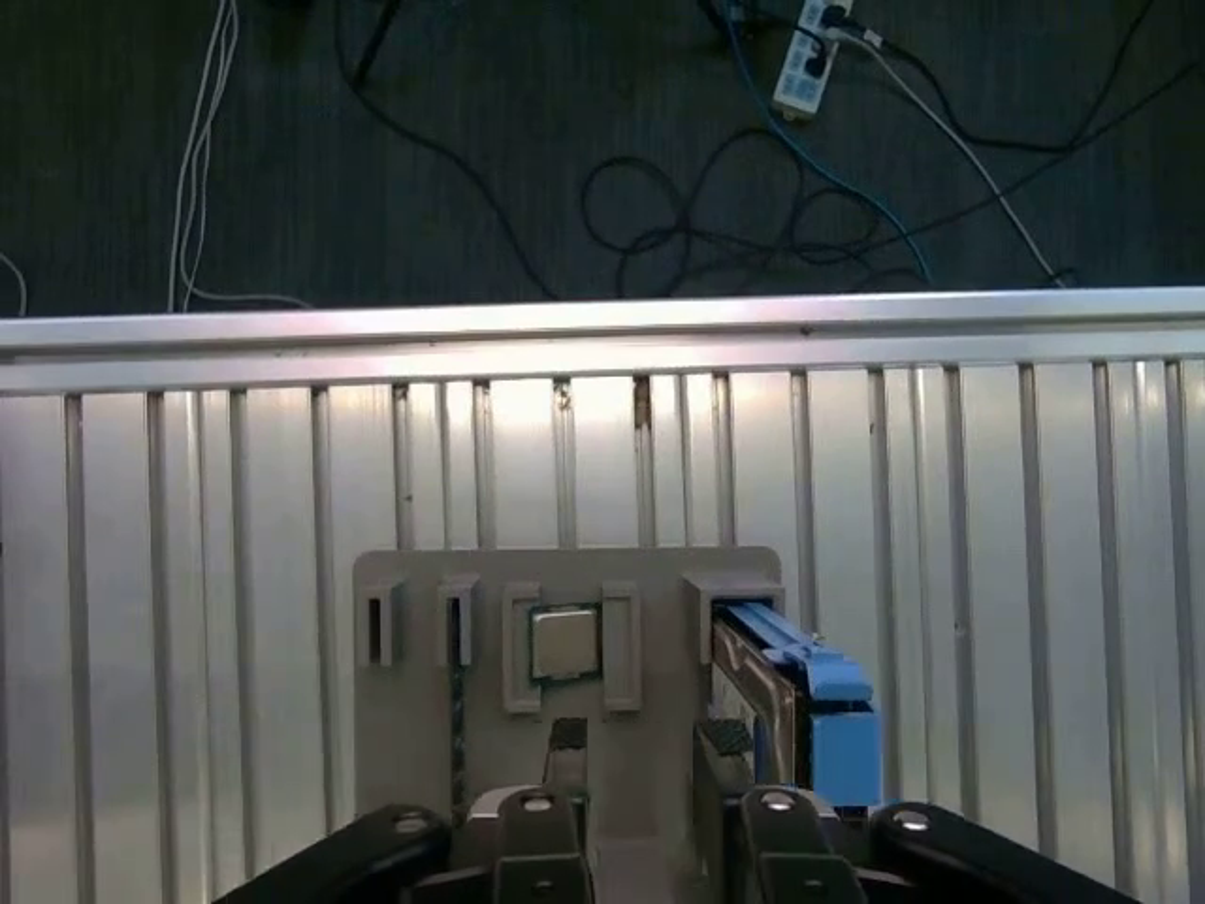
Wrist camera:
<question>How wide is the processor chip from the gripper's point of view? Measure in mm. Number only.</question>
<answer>31</answer>
